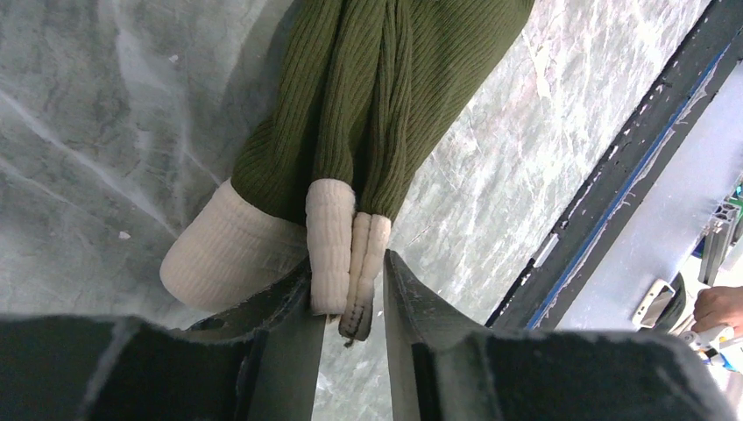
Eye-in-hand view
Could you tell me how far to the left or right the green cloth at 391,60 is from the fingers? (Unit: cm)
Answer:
1.2 cm right, roughly.
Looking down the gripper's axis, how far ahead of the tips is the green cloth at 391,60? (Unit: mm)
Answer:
28 mm in the pointing direction.
